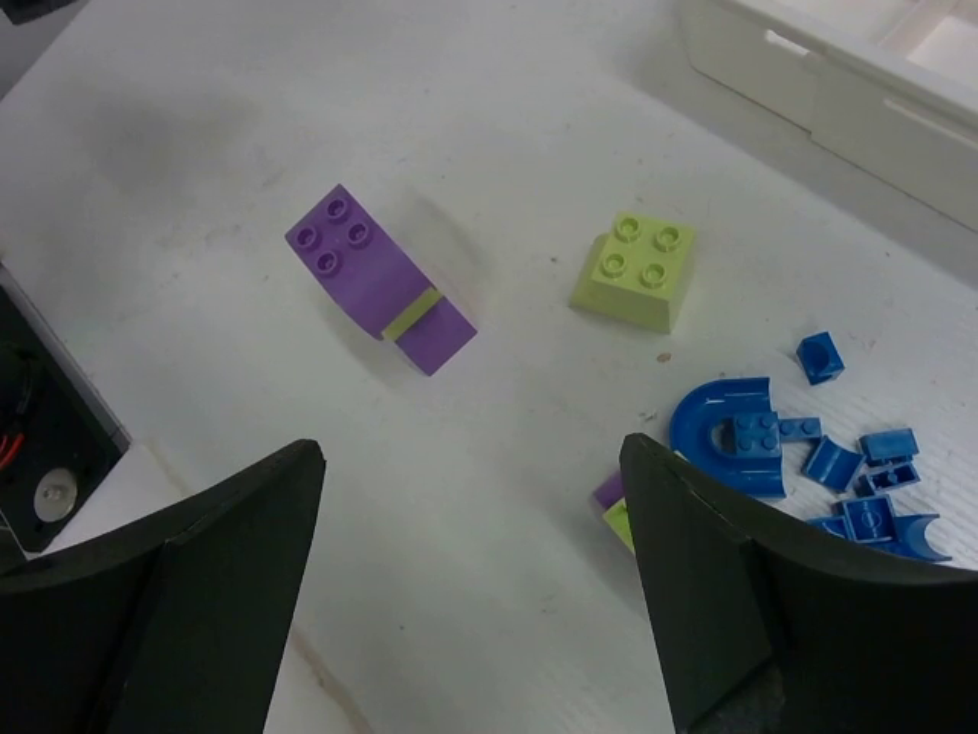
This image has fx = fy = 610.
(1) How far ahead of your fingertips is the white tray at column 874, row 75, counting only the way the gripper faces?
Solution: 129 mm
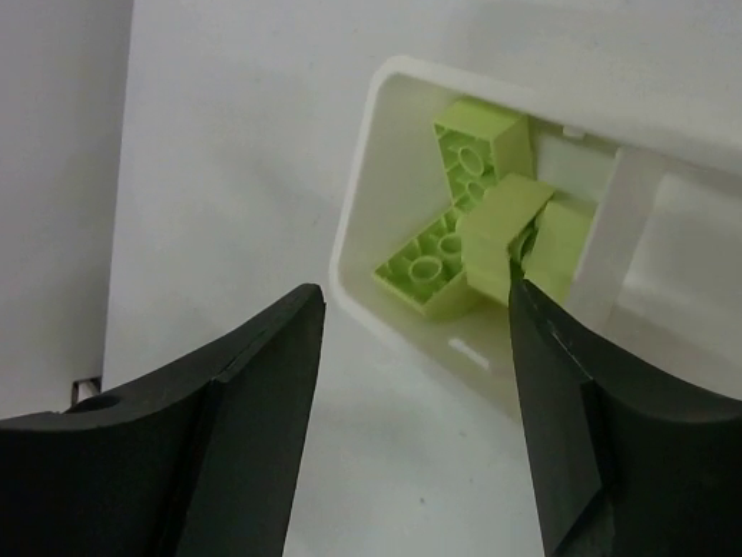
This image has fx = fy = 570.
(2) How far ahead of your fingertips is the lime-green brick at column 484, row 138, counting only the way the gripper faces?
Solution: 67 mm
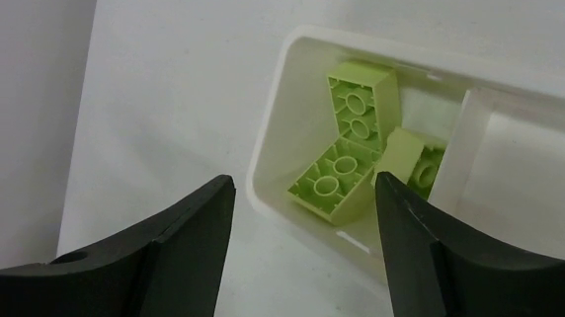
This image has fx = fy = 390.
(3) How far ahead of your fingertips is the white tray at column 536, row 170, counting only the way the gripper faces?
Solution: 15 mm
